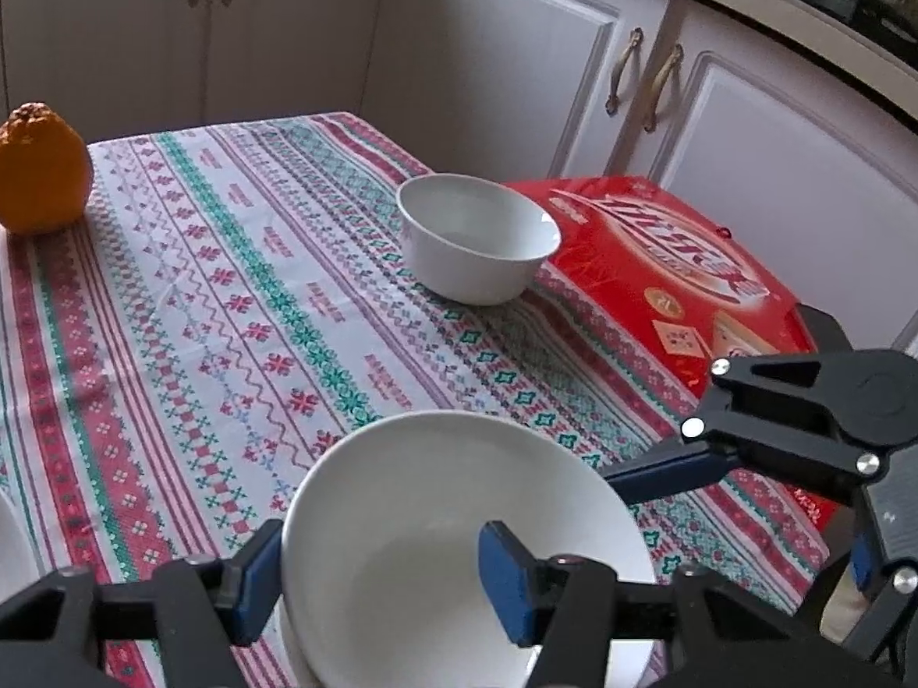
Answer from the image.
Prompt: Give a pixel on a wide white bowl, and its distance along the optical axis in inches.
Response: 441,534, 7.6 inches

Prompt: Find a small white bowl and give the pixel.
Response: 476,233

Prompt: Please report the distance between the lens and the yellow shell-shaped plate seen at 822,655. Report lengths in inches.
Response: This image doesn't seem to have a yellow shell-shaped plate in it.

